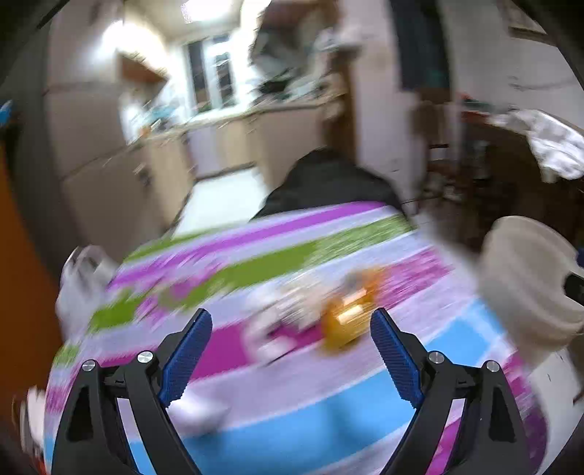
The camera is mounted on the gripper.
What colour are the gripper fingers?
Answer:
Black
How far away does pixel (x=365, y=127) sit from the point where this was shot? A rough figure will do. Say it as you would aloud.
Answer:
One hundred twenty-two centimetres.
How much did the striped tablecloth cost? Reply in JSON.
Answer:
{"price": null, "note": "can't tell from the photo"}
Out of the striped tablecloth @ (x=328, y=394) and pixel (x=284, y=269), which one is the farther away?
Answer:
Pixel (x=284, y=269).
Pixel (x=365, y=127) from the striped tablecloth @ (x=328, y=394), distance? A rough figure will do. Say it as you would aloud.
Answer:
One hundred forty-five centimetres.
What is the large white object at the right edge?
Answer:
A rounded white tub or bin
